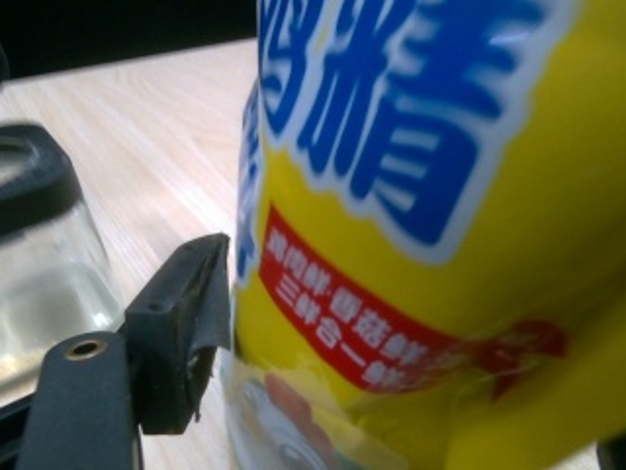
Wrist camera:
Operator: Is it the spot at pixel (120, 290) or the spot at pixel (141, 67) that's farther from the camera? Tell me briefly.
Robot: The farther one is the spot at pixel (141, 67).
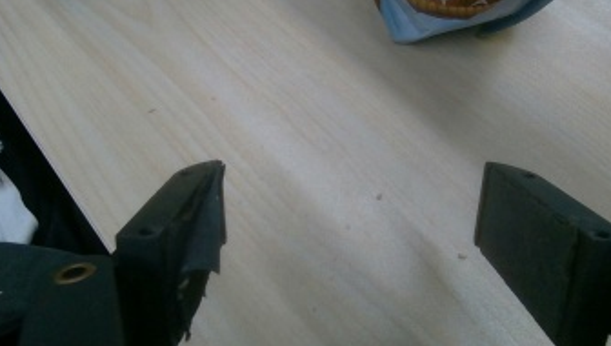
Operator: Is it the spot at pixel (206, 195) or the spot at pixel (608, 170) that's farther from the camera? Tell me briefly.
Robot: The farther one is the spot at pixel (608, 170).
